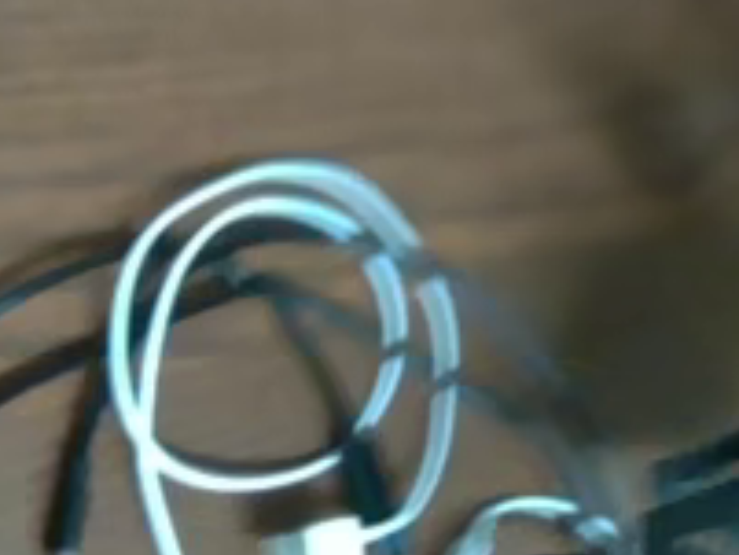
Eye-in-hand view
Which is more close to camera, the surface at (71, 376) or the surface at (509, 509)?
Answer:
The surface at (71, 376)
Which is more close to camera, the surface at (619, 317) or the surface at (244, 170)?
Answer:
The surface at (244, 170)
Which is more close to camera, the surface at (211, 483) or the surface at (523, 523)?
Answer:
The surface at (211, 483)
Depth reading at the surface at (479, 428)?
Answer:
Approx. 40.8 centimeters
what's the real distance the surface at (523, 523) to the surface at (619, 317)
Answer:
Approx. 9.1 centimeters
